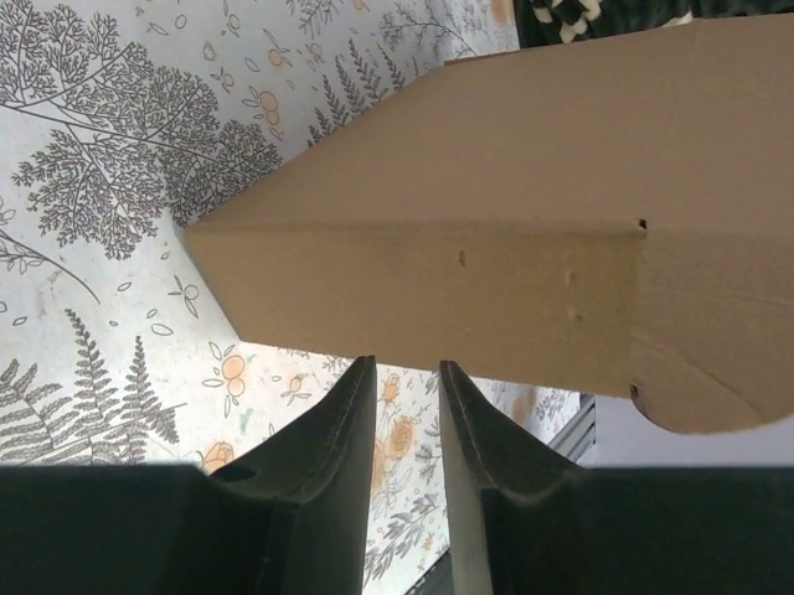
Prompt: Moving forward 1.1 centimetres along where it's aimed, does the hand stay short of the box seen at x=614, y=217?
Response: yes

